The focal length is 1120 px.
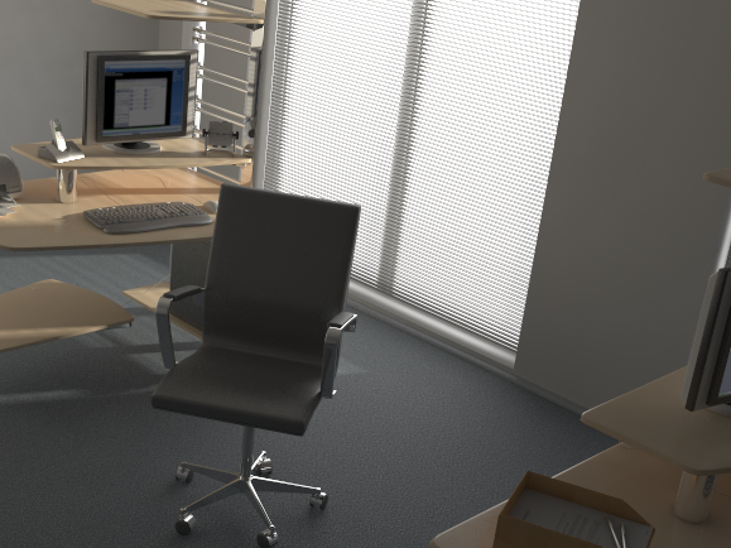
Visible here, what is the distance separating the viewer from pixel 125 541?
3.59 metres

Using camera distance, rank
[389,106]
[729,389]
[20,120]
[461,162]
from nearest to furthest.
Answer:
[729,389], [461,162], [389,106], [20,120]

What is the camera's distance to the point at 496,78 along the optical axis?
5136 millimetres

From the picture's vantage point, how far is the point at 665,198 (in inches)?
175

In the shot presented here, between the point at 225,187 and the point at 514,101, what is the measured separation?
1789 mm

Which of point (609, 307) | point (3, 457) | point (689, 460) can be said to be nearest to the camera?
point (689, 460)

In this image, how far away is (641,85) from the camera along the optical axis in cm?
443

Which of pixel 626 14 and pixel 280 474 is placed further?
pixel 626 14

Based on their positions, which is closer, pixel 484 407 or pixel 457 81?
pixel 484 407

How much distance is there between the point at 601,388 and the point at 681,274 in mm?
645

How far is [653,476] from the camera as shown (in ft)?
9.44

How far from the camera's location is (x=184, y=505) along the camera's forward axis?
150 inches

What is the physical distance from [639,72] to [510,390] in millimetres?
1496

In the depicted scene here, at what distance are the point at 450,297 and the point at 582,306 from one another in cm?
80

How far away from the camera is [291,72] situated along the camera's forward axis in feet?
19.9

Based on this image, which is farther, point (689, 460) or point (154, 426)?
point (154, 426)

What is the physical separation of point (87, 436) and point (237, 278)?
0.94 m

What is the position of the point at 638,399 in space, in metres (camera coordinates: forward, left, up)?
(2.93, -0.71, -0.33)

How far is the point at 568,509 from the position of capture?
8.30ft

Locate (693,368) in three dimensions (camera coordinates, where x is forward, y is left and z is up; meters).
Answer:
(2.78, -0.81, -0.23)

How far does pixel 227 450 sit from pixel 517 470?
3.67 ft

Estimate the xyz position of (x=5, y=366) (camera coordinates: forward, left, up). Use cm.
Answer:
(465, 150, -39)

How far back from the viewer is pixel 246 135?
481 cm
